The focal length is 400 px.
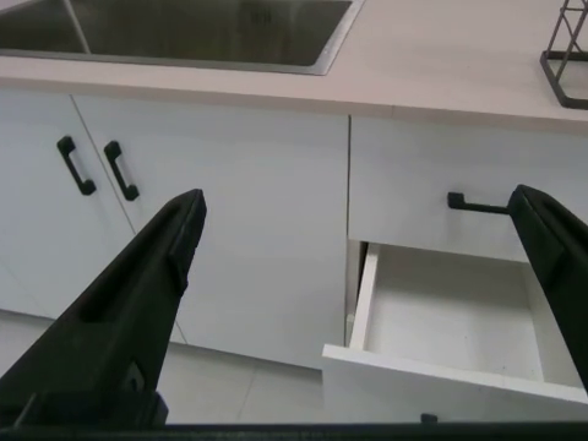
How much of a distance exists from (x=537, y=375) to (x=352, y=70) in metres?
0.555

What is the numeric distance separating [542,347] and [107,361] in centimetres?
74.2

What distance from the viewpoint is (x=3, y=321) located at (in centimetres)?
116.9

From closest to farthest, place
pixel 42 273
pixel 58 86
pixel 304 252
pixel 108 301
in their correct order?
pixel 108 301 < pixel 58 86 < pixel 304 252 < pixel 42 273

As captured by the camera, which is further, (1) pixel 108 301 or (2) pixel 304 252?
(2) pixel 304 252

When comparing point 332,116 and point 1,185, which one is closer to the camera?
point 332,116

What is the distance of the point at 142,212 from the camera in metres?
0.699

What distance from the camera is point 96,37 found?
97.9 cm

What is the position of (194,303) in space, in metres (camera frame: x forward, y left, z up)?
(0.835, 0.200, -0.168)

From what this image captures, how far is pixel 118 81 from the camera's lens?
54.0 centimetres

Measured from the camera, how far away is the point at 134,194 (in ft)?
2.167

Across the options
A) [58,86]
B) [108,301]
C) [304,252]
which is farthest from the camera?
[304,252]

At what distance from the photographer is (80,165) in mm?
663

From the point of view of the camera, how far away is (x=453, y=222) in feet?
1.814

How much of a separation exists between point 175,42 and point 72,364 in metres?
0.988

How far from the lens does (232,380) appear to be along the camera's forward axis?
99.2 centimetres

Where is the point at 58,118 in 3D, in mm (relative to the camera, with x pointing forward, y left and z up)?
(614, 336, 147)

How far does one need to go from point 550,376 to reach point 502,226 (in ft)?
0.883

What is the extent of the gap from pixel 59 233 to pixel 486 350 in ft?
2.629

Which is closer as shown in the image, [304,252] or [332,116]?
[332,116]

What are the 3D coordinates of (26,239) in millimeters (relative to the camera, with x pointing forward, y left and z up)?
(840, 521, -38)

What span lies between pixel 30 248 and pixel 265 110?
62.7 centimetres

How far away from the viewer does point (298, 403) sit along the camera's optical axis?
0.943m
